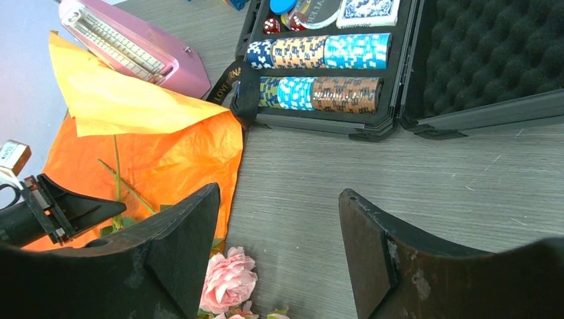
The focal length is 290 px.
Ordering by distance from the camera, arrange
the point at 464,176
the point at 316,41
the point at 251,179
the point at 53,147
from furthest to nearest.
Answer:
the point at 53,147
the point at 251,179
the point at 316,41
the point at 464,176

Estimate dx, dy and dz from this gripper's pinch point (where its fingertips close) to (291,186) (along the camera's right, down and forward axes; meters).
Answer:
(0.014, 0.017, 0.223)

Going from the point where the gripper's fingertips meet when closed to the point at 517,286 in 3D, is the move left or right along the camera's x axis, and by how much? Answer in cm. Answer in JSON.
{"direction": "right", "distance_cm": 3.7}

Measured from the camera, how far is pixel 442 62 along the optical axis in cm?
27.2

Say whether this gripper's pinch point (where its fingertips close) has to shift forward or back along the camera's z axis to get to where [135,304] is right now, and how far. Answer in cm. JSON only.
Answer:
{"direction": "back", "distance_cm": 8.2}

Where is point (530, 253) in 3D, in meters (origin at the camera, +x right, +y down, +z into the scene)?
(0.034, 0.013, 0.039)

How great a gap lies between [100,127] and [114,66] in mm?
147

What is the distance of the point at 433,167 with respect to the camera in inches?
11.98

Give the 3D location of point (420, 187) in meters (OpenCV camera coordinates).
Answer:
(0.145, 0.029, 0.305)

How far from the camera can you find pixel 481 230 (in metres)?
0.27

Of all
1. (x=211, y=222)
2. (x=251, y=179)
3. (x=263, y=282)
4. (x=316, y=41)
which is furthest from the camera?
(x=251, y=179)

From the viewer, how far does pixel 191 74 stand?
451 millimetres

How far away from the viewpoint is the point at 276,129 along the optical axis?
40.5cm

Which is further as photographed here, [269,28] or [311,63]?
[269,28]

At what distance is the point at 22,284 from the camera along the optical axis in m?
0.04

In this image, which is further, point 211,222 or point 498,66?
point 498,66

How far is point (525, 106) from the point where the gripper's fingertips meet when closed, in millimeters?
164

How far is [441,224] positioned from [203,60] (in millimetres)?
447

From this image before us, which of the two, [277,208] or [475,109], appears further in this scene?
[277,208]

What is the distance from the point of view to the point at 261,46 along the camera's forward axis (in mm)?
364

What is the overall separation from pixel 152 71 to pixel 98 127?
0.513ft

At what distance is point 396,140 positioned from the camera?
1.076 feet

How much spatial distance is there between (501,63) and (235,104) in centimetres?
27.9

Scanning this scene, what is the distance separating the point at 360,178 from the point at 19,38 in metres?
0.83

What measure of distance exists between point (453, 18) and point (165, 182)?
0.45m

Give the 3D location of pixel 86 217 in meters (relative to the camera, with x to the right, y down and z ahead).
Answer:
(-0.292, 0.085, 0.421)

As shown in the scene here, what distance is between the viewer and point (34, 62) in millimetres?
685
